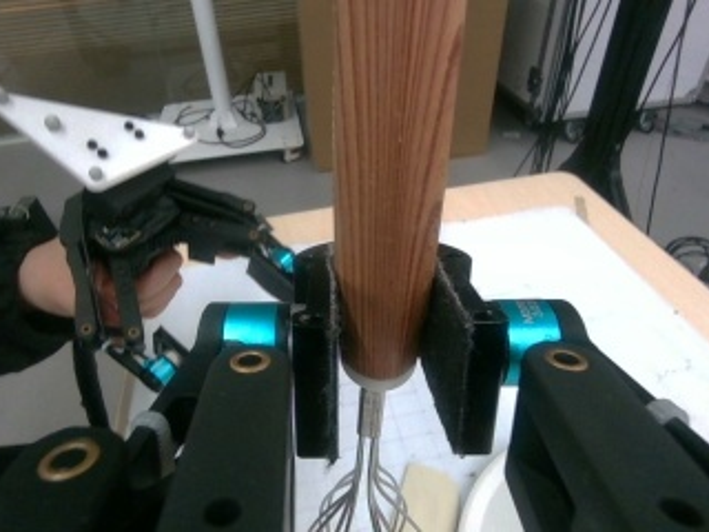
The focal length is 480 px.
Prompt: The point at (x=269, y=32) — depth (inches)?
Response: Estimated at 88.3 in.

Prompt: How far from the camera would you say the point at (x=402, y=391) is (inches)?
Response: Estimated at 16.0 in.

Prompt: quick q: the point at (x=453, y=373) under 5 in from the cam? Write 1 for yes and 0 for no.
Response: 1

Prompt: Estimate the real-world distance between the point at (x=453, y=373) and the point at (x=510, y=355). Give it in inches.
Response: Close to 0.4 in.

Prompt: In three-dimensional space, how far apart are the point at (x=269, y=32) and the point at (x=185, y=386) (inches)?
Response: My estimate is 97.4 in.

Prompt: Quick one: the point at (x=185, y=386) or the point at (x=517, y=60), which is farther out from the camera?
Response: The point at (x=517, y=60), I'd say.

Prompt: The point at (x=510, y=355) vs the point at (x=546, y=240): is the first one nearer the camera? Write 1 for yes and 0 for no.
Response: 1

